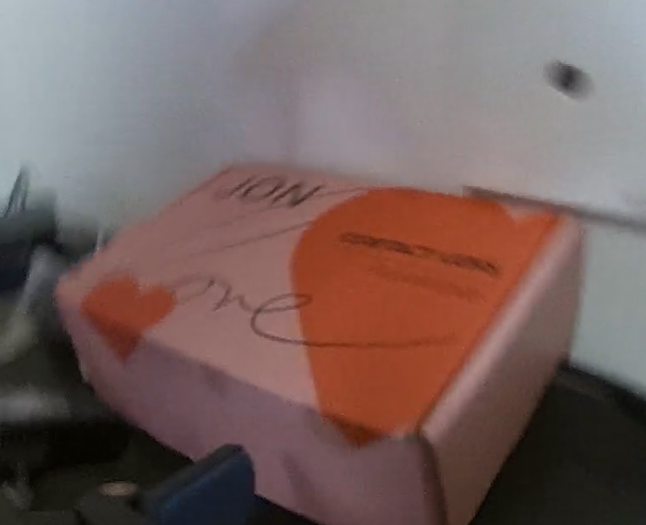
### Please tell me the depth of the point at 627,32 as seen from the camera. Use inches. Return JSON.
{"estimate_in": 6.3}

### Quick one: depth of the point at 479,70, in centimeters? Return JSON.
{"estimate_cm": 20.0}

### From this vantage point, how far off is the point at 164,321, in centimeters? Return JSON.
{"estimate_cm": 21.2}

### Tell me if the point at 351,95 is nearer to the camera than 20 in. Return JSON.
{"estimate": true}

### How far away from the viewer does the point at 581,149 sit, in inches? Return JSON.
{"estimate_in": 7.4}

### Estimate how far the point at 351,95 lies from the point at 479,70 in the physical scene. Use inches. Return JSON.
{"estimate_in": 2.3}

